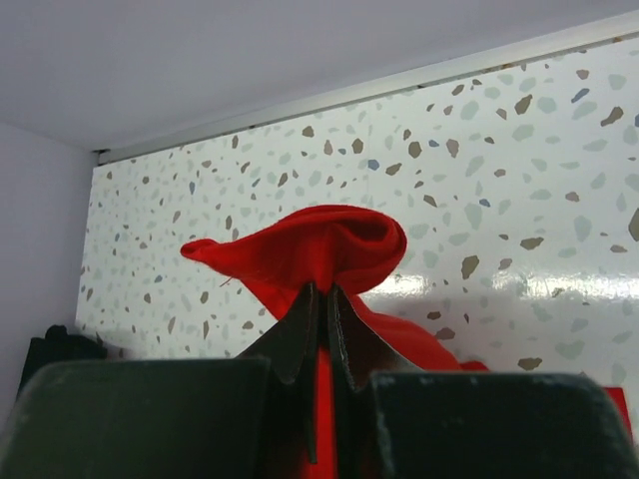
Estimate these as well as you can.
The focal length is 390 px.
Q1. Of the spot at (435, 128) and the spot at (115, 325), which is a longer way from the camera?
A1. Looks like the spot at (115, 325).

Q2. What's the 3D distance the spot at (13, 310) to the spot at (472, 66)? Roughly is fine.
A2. Roughly 32 inches in a straight line.

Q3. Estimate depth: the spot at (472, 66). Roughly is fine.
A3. The camera is 16 inches from the spot at (472, 66).

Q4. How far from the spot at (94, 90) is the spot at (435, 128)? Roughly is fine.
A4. About 18 inches apart.

